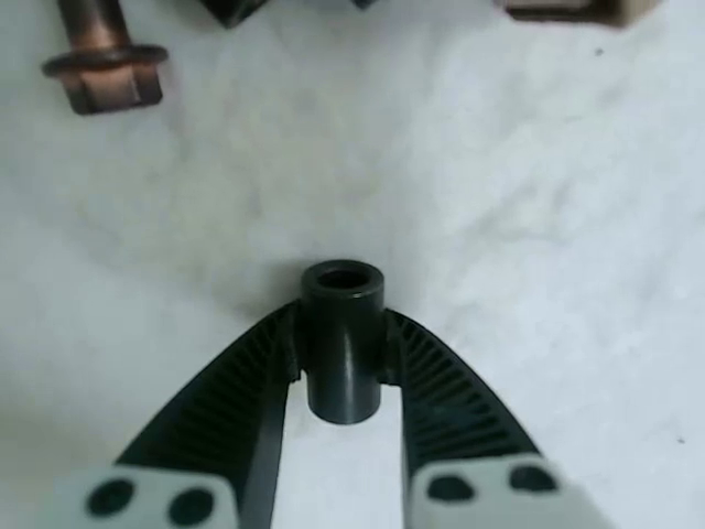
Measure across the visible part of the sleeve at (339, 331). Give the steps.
Actual size: about 4.4 cm
Edge pixels: (339, 259), (339, 424)
Size in the image = 424 - 259 = 165 px
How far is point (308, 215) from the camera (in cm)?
12.5
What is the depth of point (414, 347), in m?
0.117
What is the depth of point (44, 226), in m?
0.124
